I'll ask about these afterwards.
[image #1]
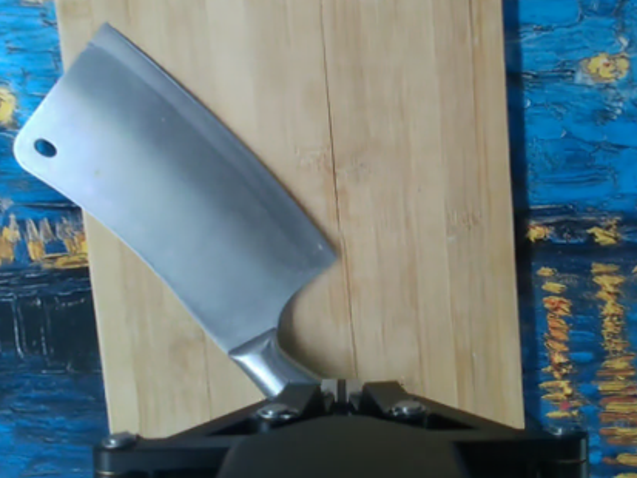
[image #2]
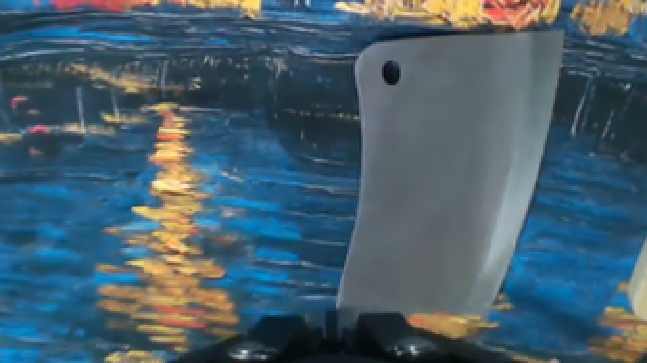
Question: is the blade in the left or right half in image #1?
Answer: left

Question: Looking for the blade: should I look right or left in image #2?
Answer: right

